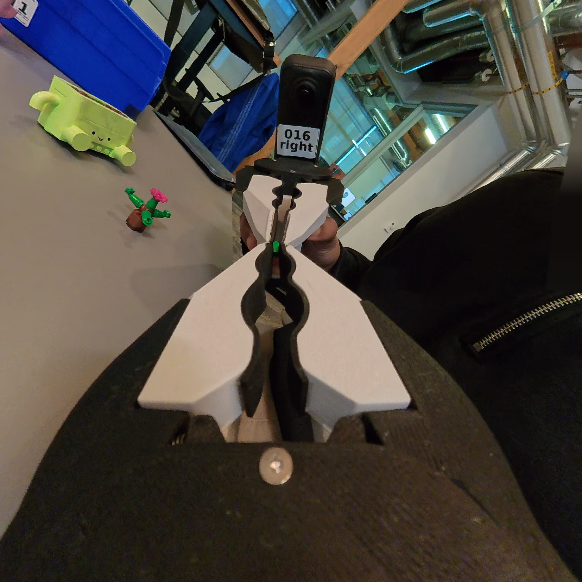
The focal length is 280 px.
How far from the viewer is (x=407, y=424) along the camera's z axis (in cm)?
6.4

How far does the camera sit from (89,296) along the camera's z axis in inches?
6.27

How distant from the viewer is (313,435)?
217mm

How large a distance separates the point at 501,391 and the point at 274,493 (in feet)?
0.704

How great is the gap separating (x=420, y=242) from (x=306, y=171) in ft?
0.487

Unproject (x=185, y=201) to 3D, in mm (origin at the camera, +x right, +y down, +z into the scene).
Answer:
(-138, -118, 354)

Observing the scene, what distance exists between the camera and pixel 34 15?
279mm

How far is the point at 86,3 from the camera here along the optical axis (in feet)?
0.923

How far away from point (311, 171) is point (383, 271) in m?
0.146

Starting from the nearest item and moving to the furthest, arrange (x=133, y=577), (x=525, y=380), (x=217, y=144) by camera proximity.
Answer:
(x=133, y=577) → (x=525, y=380) → (x=217, y=144)

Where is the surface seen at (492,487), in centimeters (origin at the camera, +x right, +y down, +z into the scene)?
(3.6, 3.5, 5.5)

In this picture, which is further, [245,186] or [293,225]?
[245,186]

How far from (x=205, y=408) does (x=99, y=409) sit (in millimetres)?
23

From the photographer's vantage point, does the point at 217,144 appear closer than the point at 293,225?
No

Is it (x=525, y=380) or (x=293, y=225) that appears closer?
(x=293, y=225)

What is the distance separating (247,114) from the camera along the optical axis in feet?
5.683

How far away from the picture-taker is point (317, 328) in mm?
85

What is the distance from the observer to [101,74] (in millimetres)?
326

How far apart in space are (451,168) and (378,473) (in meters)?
3.530

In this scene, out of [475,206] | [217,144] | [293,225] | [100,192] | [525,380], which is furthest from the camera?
[217,144]

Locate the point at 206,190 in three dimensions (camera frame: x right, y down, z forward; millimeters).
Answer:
(-139, -166, 446)

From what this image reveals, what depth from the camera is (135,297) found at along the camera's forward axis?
0.185m

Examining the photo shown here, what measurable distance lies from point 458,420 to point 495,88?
3708 mm
